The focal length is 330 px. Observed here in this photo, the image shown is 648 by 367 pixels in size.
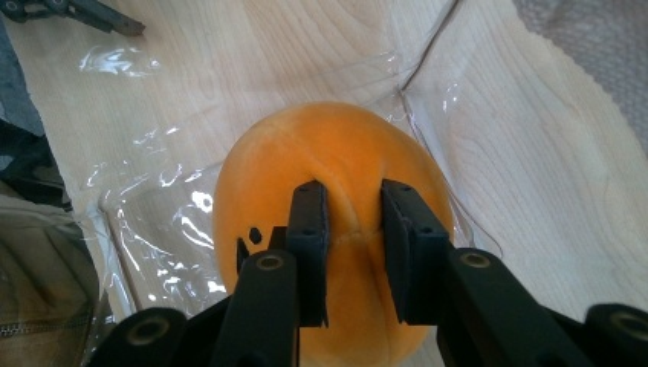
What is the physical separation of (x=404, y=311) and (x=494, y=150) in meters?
0.181

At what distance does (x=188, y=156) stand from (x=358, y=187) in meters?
0.177

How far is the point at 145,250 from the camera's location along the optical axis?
0.777ft

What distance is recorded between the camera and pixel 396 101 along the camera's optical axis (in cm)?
22.9

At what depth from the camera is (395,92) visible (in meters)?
0.229

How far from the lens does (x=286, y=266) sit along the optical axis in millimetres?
70

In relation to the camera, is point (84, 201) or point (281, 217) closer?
point (281, 217)

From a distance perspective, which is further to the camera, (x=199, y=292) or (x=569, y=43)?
(x=199, y=292)

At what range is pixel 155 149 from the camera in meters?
0.241

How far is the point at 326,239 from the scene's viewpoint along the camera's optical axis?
0.082m

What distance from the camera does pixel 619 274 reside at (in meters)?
0.217

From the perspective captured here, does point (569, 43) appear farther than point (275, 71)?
No

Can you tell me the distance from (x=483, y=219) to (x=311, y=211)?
179 millimetres

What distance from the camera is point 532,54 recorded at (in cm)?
22.4

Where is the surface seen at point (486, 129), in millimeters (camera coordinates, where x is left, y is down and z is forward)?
(-112, -38, 224)

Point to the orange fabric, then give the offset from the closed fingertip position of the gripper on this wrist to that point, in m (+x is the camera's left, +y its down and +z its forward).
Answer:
(352, 230), offset (0.001, 0.005, -0.019)

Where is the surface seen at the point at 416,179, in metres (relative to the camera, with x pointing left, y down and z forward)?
(-0.037, -0.002, 0.130)

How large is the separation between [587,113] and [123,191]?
328mm
